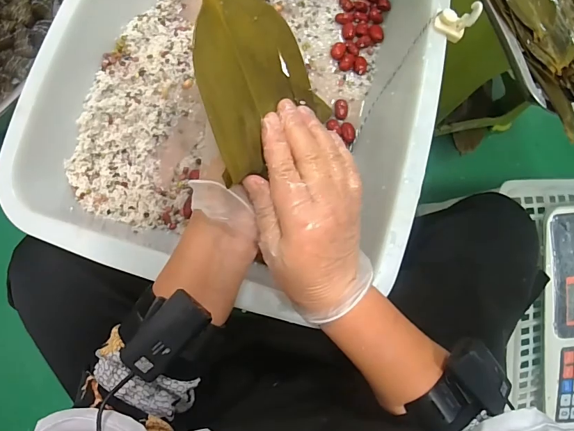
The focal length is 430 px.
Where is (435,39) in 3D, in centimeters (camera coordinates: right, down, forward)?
(16.4, -18.9, 41.3)

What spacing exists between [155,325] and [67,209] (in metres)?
0.25

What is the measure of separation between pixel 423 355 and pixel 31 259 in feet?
1.23

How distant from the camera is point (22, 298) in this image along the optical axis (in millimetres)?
369

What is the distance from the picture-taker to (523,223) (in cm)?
45.6

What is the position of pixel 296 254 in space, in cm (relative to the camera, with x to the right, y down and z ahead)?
(0.6, 2.7, 29.9)

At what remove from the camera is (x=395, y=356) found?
1.038 ft

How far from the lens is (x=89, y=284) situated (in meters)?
0.38

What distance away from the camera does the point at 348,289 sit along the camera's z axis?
0.32 m

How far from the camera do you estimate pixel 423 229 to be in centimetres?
51.2

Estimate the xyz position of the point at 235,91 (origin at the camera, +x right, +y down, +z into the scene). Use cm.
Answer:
(-3.2, -8.4, 28.1)

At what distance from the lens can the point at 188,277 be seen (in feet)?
1.03

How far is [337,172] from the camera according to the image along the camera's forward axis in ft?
1.02

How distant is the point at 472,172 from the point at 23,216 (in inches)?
34.01

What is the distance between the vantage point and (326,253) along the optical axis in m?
0.30

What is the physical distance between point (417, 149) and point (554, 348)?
379 mm

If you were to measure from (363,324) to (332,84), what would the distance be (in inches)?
13.90
